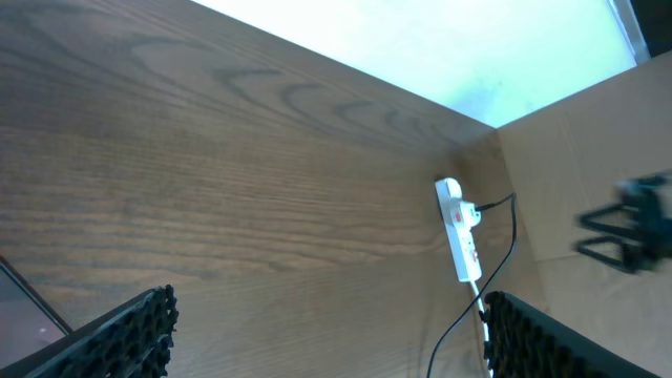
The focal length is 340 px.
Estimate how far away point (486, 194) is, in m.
0.881
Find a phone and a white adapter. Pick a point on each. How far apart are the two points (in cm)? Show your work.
Phone: at (34, 327), depth ≈ 24.5 cm
White adapter: at (460, 214), depth ≈ 66.0 cm
Gap in the image plane ≈ 45.9 cm
Depth gap = 66.0 - 24.5 = 41.5 cm
Distance = √(gap in the image plane² + depth gap²) = √(45.9² + 41.5²) = 61.9 cm
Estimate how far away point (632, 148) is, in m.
0.812
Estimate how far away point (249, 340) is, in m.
0.358
